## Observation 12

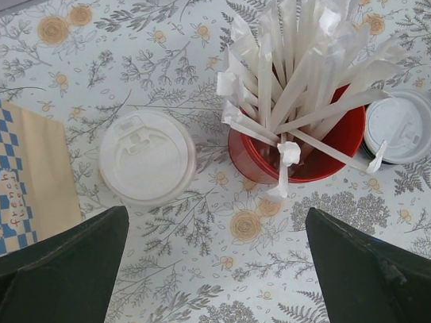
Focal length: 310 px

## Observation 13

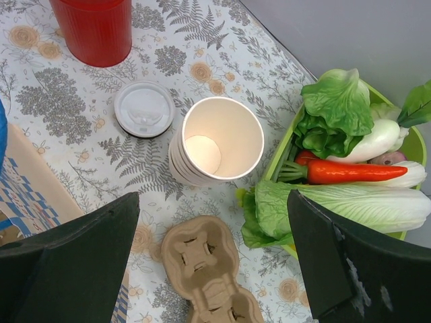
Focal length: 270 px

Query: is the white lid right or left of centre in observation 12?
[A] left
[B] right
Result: A
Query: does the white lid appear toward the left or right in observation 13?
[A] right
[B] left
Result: B
